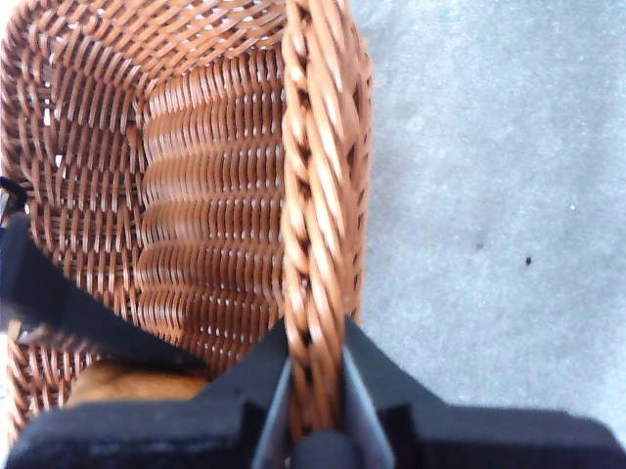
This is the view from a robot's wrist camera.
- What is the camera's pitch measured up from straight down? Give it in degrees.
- 32°.
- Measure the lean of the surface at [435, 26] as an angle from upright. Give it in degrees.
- 90°.
